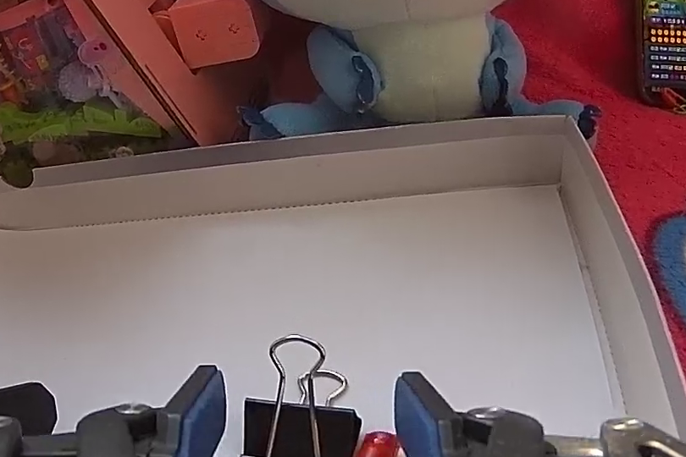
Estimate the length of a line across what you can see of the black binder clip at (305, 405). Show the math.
Physical size: about 2.9 cm
Edges: (255, 398), (357, 413)
Apparent size = sqrt((357 - 255)^2 + (413 - 398)^2) = 103 px
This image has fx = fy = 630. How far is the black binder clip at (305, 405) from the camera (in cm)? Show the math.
Distance = focal length * physical size / apparent size = 630 * 2.9 / 103 = 17.7 cm
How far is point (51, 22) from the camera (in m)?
0.268
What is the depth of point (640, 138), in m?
0.277
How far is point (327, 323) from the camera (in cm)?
21.9
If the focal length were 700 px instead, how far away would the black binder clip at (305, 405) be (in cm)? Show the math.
Distance = focal length * physical size / apparent size = 700 * 2.9 / 103 = 19.7 cm
